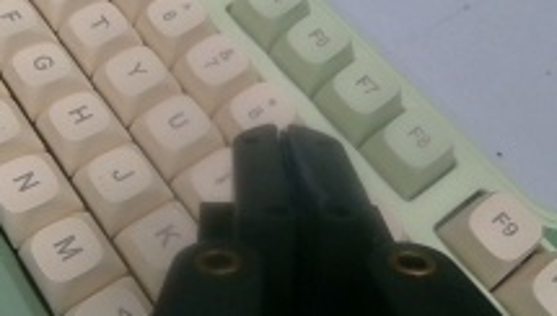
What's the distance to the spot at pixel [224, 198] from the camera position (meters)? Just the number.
0.127
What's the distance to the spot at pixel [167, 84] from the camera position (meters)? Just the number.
0.143
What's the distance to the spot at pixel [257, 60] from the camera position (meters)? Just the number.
0.156
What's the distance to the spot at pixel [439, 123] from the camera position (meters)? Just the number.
0.145
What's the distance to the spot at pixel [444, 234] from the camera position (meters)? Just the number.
0.138
